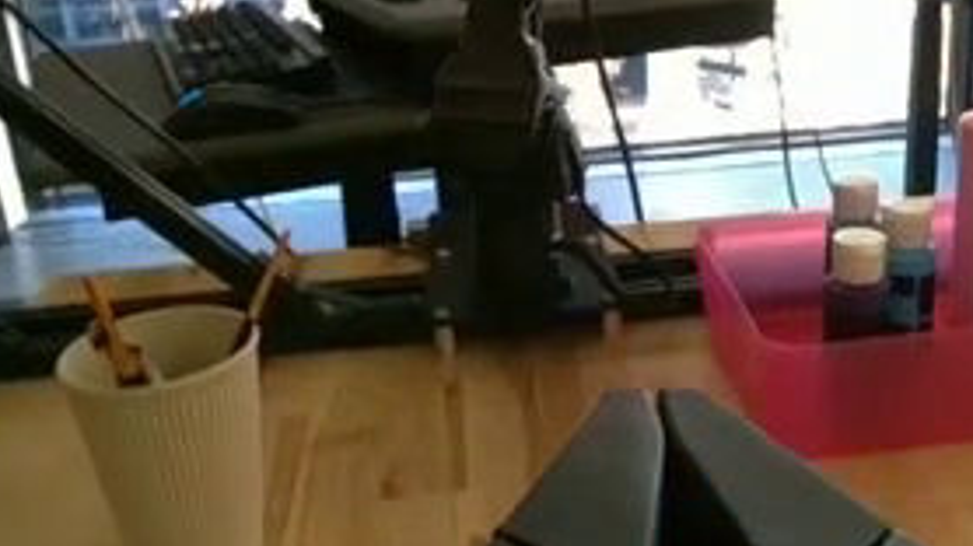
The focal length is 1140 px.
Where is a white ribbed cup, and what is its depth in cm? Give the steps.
Position in the image: (173, 432)
Edges: (98, 481), (261, 418)
Size in the image = √((261 − 98)² + (481 − 418)²) = 175 px
Physical size ≈ 7.1 cm
Depth = focal length × physical size ÷ size in the image = 1140 × 7.1 ÷ 175 = 46.3 cm
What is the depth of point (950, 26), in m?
2.568
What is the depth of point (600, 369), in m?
0.678
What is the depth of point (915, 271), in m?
0.613
